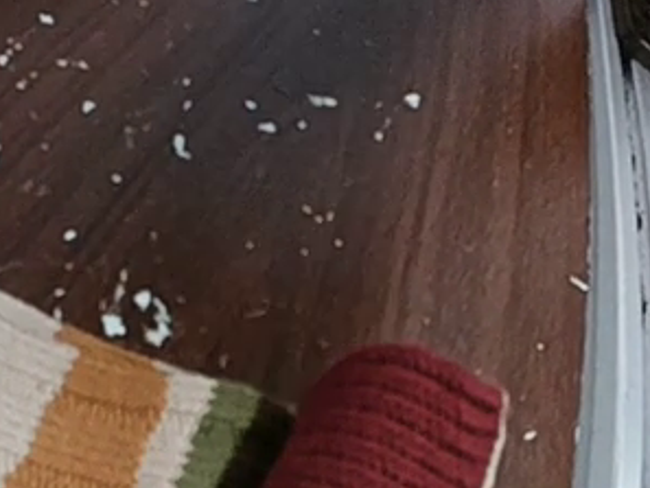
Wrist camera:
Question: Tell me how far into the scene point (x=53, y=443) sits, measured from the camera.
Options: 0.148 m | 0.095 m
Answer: 0.095 m

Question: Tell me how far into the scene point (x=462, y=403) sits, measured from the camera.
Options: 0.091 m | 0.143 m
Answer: 0.091 m

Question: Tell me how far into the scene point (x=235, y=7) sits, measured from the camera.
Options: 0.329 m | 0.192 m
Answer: 0.192 m

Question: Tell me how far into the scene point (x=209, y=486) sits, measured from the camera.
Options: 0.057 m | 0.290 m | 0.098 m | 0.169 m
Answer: 0.098 m

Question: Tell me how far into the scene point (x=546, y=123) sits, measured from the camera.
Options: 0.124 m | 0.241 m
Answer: 0.241 m

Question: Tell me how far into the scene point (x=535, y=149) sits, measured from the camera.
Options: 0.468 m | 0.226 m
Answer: 0.226 m

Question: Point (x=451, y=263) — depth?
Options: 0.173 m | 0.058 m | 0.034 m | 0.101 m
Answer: 0.173 m

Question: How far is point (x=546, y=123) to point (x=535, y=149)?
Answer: 0.020 m

